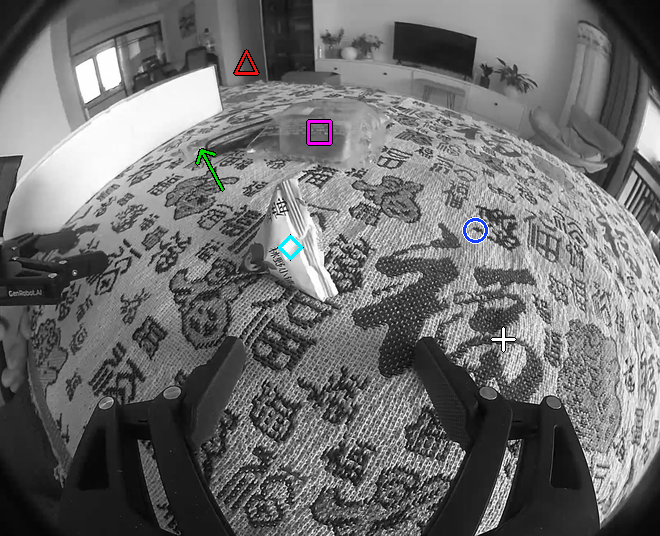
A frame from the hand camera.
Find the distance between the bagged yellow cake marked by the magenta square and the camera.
19.5 centimeters.

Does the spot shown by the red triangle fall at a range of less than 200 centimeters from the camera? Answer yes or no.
No.

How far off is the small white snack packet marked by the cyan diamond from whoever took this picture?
11.7 centimeters.

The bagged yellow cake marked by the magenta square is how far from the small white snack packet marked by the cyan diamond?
13.5 centimeters.

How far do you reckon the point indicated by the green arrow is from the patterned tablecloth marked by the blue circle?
31.3 centimeters.

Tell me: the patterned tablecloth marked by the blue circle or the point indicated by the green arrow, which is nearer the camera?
The patterned tablecloth marked by the blue circle.

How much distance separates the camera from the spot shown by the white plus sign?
11.4 centimeters.

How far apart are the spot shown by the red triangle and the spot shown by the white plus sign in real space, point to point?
469.9 centimeters.

